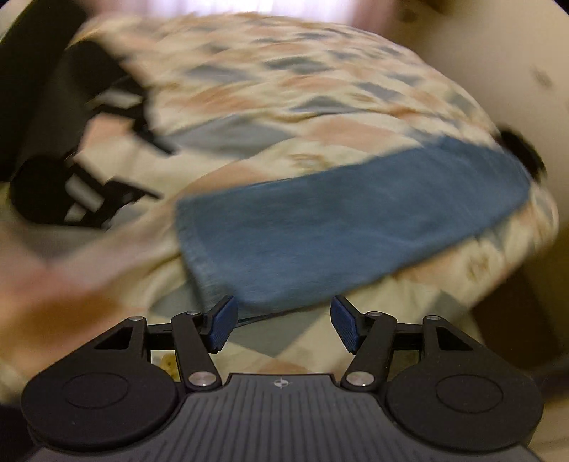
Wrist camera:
How much farther into the scene does the spot at pixel column 342, row 108 lie than the spot at pixel column 428, row 208? Use cm. Reply in plain English.
15.8 centimeters farther.

What is the distance between the camera and the spot at pixel column 323, row 313? Use cm. Reply in plain English.
Estimated at 25.7 centimeters.

Compare the spot at pixel column 59, row 252 with the spot at pixel column 408, row 32: which one is closer to the camera? Reply in plain English.
Looks like the spot at pixel column 59, row 252.

What's the camera's distance to the spot at pixel column 78, row 233? Use cm. Reply in plain English.
The depth is 22.3 centimeters.

How far does the spot at pixel column 271, row 18 lie from the point of view of this shot? Use cm. Reply in plain English.
About 97.5 centimeters from the camera.

